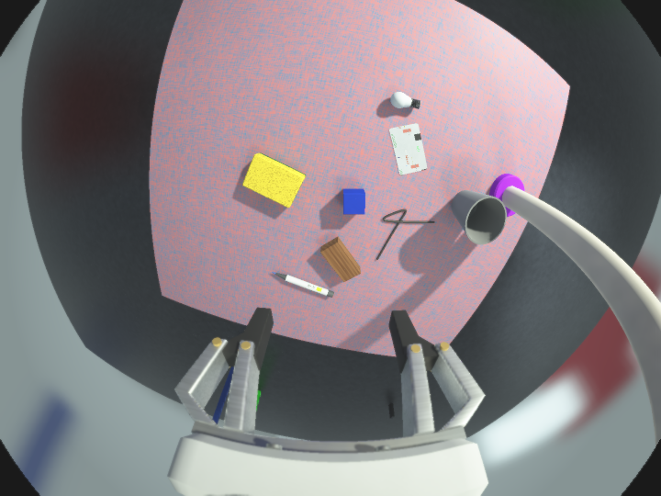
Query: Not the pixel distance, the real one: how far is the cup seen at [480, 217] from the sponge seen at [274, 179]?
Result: 39.6 cm
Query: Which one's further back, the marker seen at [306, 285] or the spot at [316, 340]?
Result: the spot at [316, 340]
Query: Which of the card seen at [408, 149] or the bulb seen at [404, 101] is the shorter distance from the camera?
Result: the bulb
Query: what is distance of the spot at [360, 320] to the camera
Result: 56.6 cm
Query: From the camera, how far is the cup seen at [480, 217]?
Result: 40.0 cm
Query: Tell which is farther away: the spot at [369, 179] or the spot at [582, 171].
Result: the spot at [582, 171]
